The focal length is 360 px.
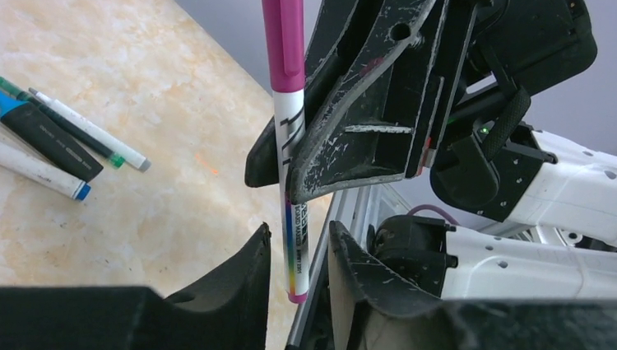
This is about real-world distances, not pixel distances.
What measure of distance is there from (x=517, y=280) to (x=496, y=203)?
0.293ft

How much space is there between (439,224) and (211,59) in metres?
0.371

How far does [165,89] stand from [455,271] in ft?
1.177

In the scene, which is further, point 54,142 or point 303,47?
point 54,142

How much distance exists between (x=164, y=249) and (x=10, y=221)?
0.110 metres

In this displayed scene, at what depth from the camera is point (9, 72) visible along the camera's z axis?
0.958 ft

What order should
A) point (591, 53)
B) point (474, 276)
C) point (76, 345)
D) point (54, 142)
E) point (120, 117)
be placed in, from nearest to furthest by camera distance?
point (76, 345) → point (591, 53) → point (54, 142) → point (474, 276) → point (120, 117)

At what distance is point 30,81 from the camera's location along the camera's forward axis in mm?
302

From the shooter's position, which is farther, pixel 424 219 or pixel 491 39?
pixel 424 219

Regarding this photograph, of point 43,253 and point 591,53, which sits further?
point 43,253

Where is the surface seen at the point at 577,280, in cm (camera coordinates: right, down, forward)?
(22.0, 8.6, 28.9)

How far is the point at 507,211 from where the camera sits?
0.261m

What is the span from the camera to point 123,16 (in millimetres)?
422

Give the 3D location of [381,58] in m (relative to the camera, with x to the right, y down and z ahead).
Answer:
(0.028, -0.045, 0.138)

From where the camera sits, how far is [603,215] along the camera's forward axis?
0.253m

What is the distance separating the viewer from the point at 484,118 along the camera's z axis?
0.239m

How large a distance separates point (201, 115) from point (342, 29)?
12.24 inches

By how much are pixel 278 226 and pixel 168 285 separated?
157 millimetres

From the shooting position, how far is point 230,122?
460mm

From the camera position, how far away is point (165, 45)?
1.469ft

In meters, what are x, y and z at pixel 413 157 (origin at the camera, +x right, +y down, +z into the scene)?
(0.050, -0.008, 0.172)

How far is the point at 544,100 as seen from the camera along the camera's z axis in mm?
530

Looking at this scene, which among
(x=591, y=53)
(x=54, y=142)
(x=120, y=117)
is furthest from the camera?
(x=120, y=117)
